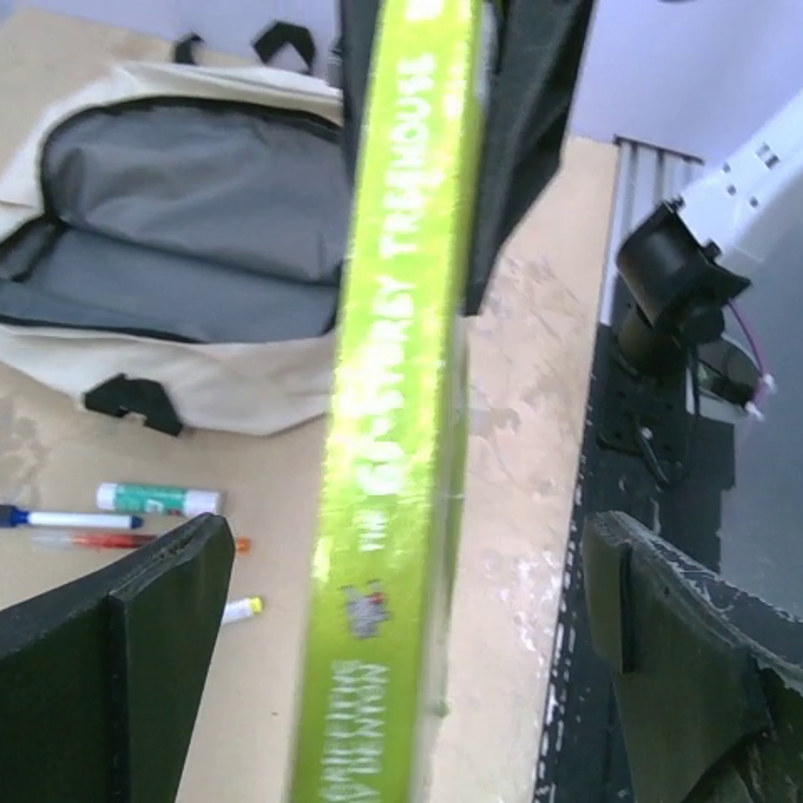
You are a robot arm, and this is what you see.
Taking max over x of the image's centre point and the glue stick at (x=158, y=497), which would be picked, the centre or the object? the centre
If the frame stays fixed, which way must the picture move to put the beige bag at (x=221, y=392) in the centre, left or right? right
